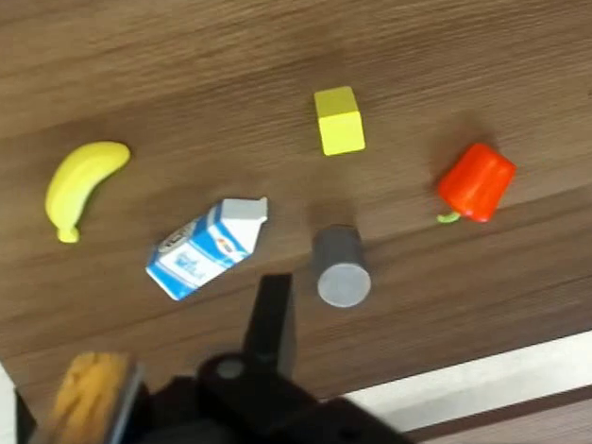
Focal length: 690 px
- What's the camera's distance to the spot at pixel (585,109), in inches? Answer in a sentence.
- The spot at pixel (585,109) appears at a camera distance of 21.8 inches.
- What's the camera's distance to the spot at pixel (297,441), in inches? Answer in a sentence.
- The spot at pixel (297,441) appears at a camera distance of 3.5 inches.
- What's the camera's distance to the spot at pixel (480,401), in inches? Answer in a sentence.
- The spot at pixel (480,401) appears at a camera distance of 62.3 inches.
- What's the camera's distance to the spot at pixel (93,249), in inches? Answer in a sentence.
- The spot at pixel (93,249) appears at a camera distance of 23.9 inches.
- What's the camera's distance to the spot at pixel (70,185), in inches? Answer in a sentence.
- The spot at pixel (70,185) appears at a camera distance of 21.6 inches.
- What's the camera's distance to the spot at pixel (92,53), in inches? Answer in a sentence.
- The spot at pixel (92,53) appears at a camera distance of 20.7 inches.
